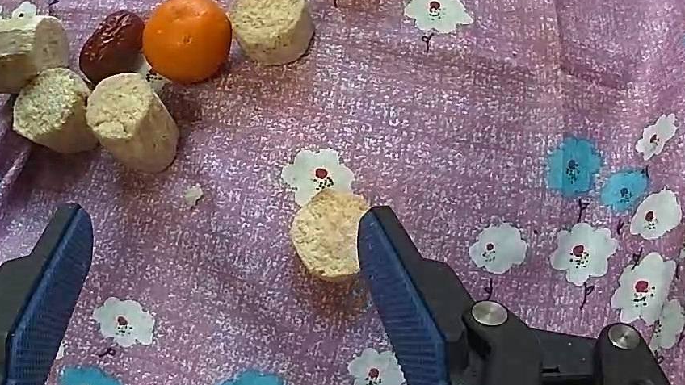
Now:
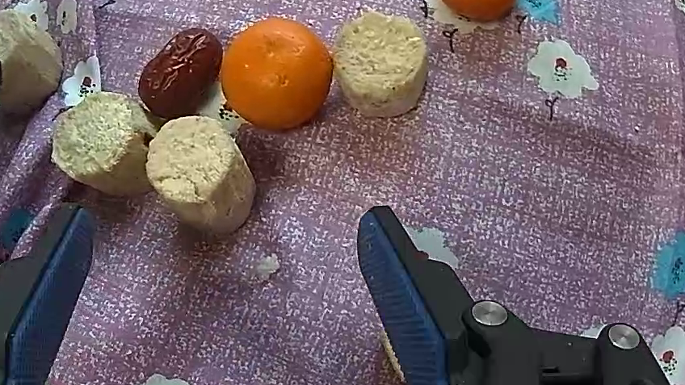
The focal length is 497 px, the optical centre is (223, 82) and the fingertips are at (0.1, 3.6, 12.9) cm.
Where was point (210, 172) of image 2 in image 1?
[135, 112]
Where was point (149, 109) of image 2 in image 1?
[88, 78]
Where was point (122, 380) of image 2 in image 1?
[83, 304]
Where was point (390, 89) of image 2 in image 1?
[275, 37]
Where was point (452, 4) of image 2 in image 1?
out of view
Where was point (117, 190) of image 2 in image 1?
[69, 148]
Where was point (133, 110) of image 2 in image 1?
[75, 79]
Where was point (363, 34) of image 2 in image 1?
out of view
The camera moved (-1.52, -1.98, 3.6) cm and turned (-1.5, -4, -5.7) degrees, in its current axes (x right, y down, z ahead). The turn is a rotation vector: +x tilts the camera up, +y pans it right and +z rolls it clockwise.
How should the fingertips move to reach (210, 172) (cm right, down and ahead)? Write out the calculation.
Match in image 1: (135, 112)
Lens distortion: small
Corrected for the turn = (135, 112) rotated by (1.5, 4, 5.7) degrees = (169, 92)
Disparity in y = 92 - 172 = -80 px
Pixels from centre = 92 - 82 = 10 px
Depth = (focal length * move down - pixels from centre * move ahead) / disparity = (497 * (-1.98) - 10 * 3.6) / (-80) = (-984.06 - 36) / (-80) = -1020.06 / (-80) = 12.8 cm
Right of the camera = (x - centre x) * depth / focal length = (210 - 223) * 12.8 / 497 = -0.3 cm
Down from the camera = (y - centre y) * depth / focal length = (172 - 82) * 12.8 / 497 = 2.3 cm
From the fingertips = (right, down, depth) - fingertips = (-0.3, 2.3, 12.8) - (0.1, 3.6, 12.9) = (-0.4, -1.3, -0.1) cm
Would the fingertips close on that exact spot? maybe
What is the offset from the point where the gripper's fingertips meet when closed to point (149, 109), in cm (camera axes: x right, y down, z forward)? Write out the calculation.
Match in image 1: (88, 78)
Lens distortion: small
Corrected for the turn = (88, 78) rotated by (1.5, 4, 5.7) degrees = (126, 54)
Disparity in y = 54 - 109 = -55 px
Pixels from centre = 54 - 82 = -28 px
Depth = (focal length * move down - pixels from centre * move ahead) / disparity = (497 * (-1.98) - (-28) * 3.6) / (-55) = (-984.06 - (-100.8)) / (-55) = -883.26 / (-55) = 16.1 cm
Right of the camera = (x - centre x) * depth / focal length = (149 - 223) * 16.1 / 497 = -2.4 cm
Down from the camera = (y - centre y) * depth / focal length = (109 - 82) * 16.1 / 497 = 0.9 cm
From the fingertips = (right, down, depth) - fingertips = (-2.4, 0.9, 16.1) - (0.1, 3.6, 12.9) = (-2.5, -2.7, 3.2) cm
Would the fingertips close on that exact spot? no
